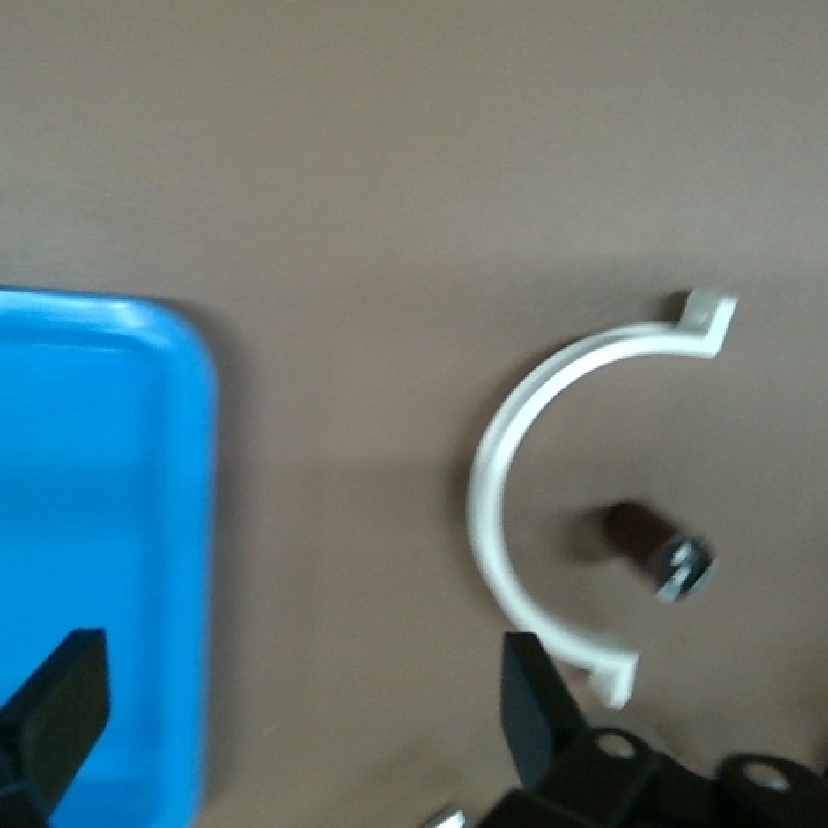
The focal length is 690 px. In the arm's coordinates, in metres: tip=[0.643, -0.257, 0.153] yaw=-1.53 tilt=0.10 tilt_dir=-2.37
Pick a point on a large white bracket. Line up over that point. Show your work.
Large white bracket: pixel (700, 330)
Spot straight below the gripper: (301, 490)
Error right in the picture ~ 0.179 m
Error up in the picture ~ 0.071 m
Picture right, in the arm's axes = (cos(yaw), sin(yaw)) = (cos(-1.53), sin(-1.53)) = (0.041, -0.999)
Picture up, in the arm's axes = (-sin(yaw), cos(yaw)) = (0.999, 0.041)
Move = error right * picture right + error up * picture up = 0.179 * (0.041, -0.999) + 0.071 * (0.999, 0.041) = (0.078, -0.176) m
Target = tip + move = (0.643, -0.257) + (0.078, -0.176) = (0.721, -0.433) m
Length of the move = sqrt(0.078**2 + (-0.176)**2) = 0.193 m
Lined up already (within 0.02 m)? 0.193 >= 0.02, so no
